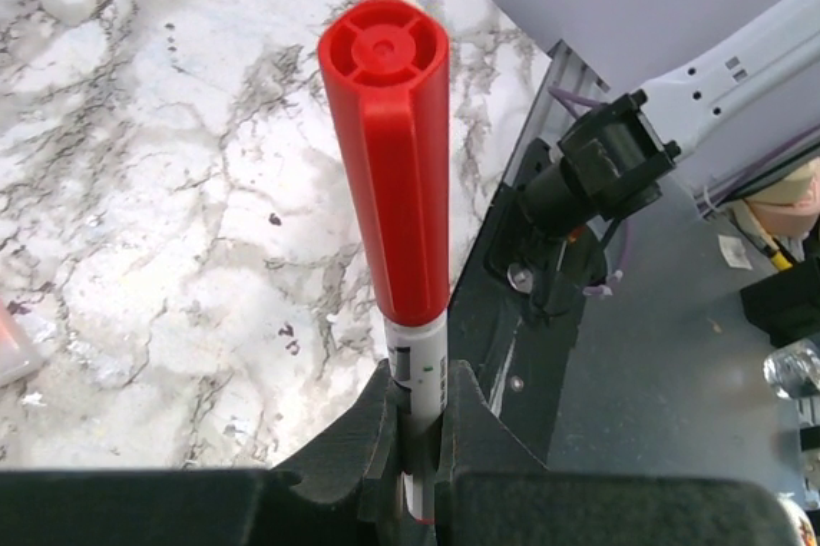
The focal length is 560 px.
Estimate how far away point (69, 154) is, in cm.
31.4
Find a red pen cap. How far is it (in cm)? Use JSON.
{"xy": [384, 52], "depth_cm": 5.3}
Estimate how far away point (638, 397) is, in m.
0.539
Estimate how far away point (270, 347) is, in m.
0.342
